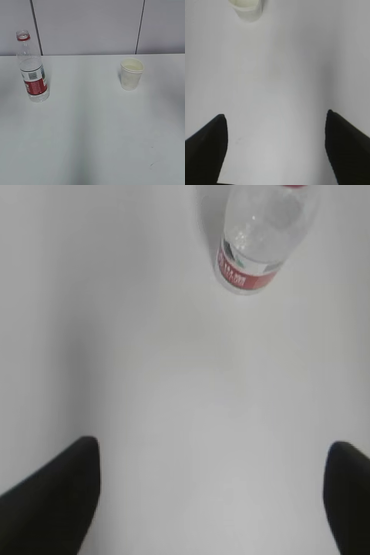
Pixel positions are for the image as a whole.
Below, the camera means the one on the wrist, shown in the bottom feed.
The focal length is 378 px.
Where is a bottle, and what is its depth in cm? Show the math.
Location: (258, 244)
Edge pixels: (223, 228), (298, 242)
Apparent span = √((298 - 223)² + (242 - 228)²) = 76 px
Physical span ≈ 5.9 cm
Depth = focal length × physical span / apparent span = 378 × 5.9 / 76 = 29.3 cm
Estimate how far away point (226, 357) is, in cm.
39.9
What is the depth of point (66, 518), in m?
0.095
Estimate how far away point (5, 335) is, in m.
0.393
